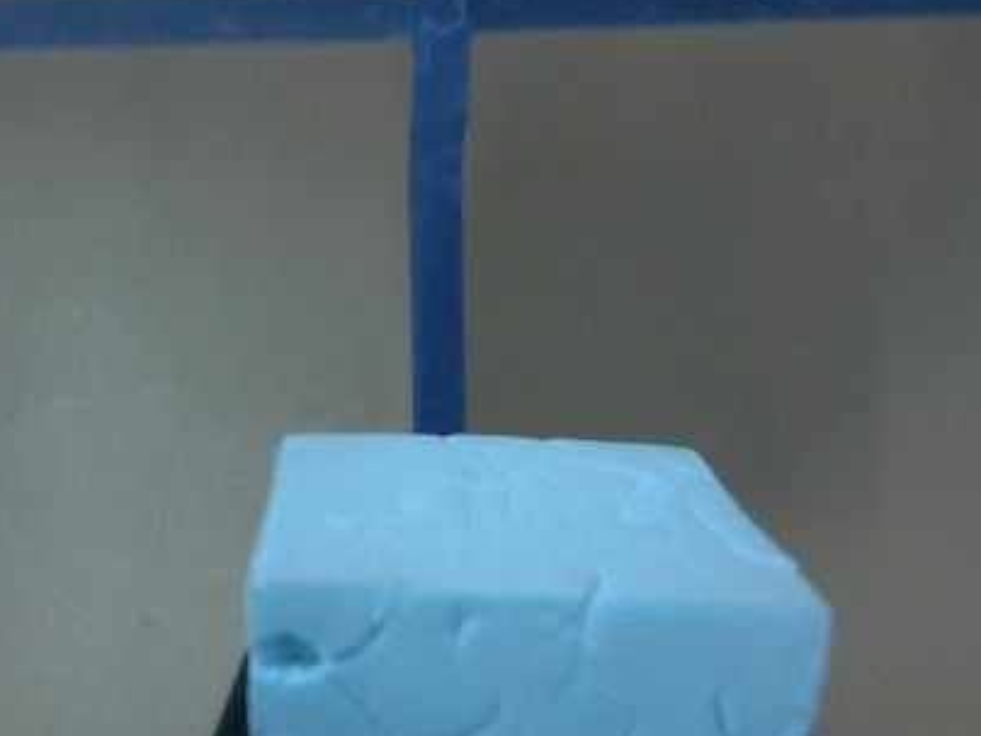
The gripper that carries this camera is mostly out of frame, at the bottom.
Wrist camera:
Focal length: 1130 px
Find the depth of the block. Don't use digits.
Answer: Twelve centimetres.
